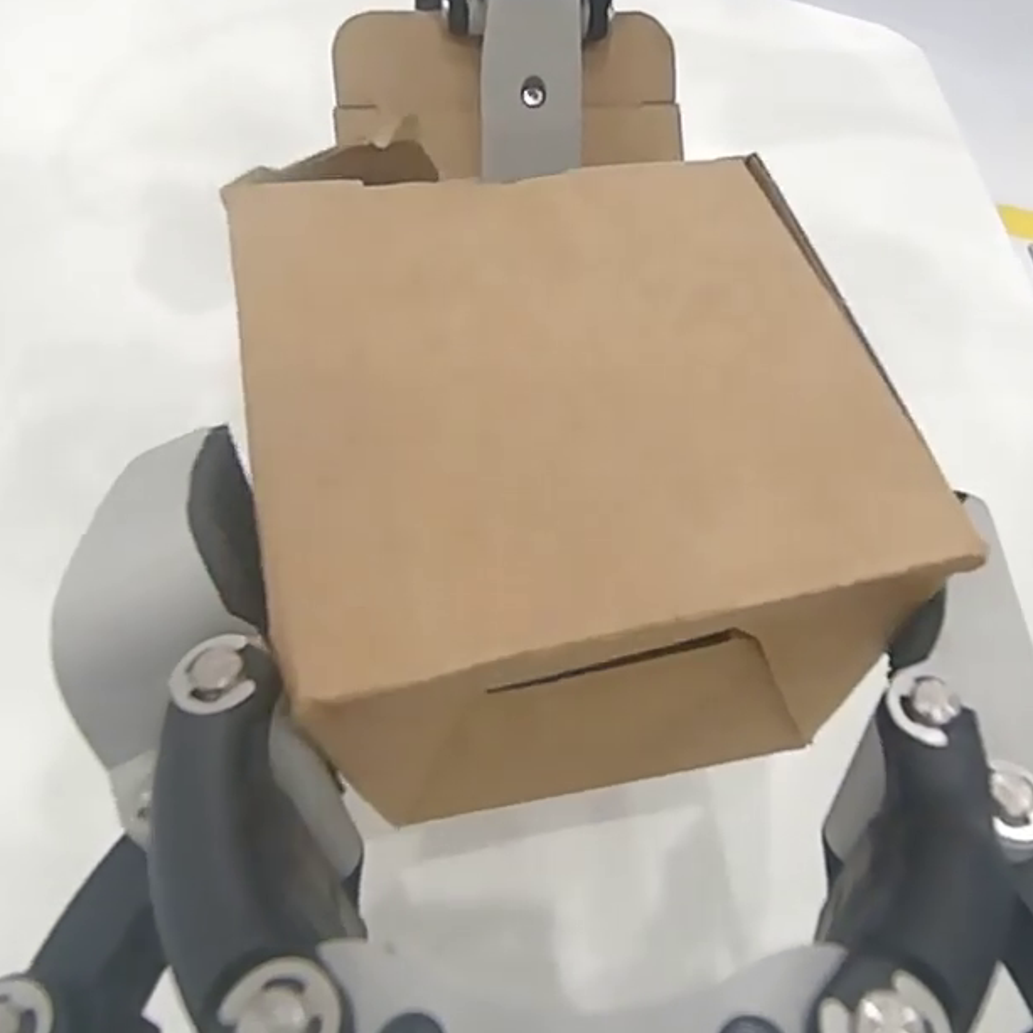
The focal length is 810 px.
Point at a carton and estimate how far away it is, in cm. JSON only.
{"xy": [555, 464], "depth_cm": 9.6}
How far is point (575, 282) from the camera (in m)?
0.110
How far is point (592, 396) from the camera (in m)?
0.100
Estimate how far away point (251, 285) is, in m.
0.107
